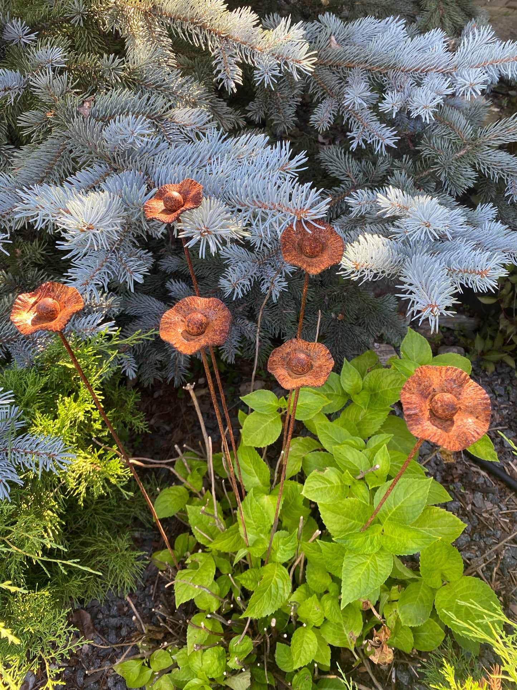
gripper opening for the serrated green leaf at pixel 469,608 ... 0.08 metres
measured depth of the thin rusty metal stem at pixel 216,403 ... 0.68 metres
